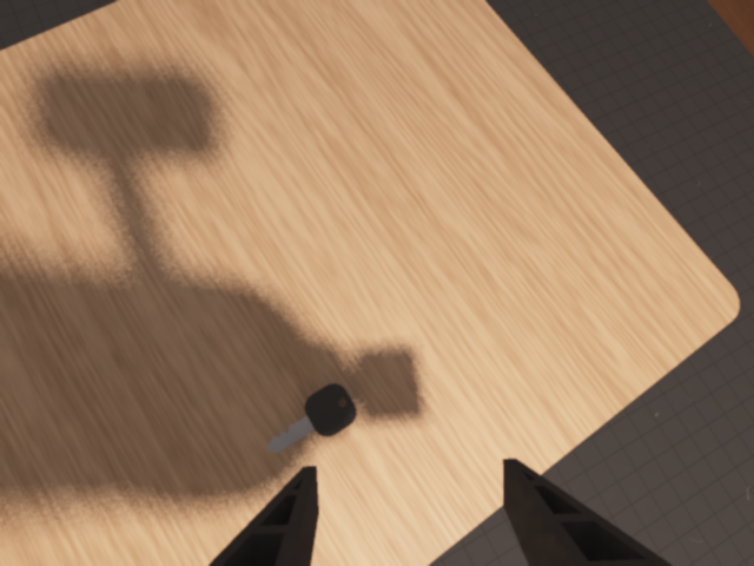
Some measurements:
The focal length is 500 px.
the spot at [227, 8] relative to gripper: 0.099 m left, 0.215 m up, 0.169 m forward
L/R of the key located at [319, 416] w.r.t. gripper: left
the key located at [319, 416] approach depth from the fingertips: 0.078 m
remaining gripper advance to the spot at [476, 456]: 0.078 m
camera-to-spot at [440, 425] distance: 0.242 m
